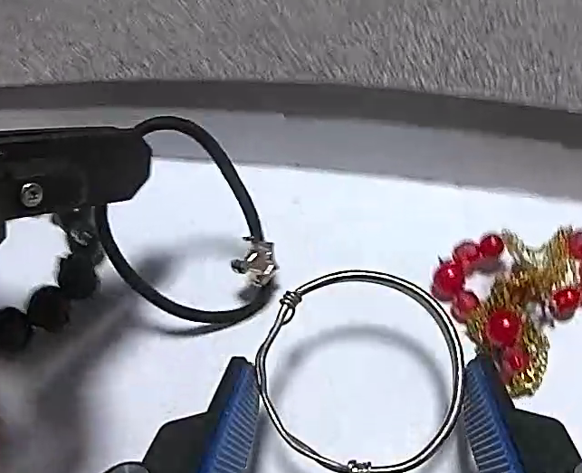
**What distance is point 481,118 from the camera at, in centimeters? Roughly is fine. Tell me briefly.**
Somewhere near 16cm.

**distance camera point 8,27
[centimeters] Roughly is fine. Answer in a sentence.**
It's about 31cm away.

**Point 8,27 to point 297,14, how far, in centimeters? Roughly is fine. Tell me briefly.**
Around 20cm.

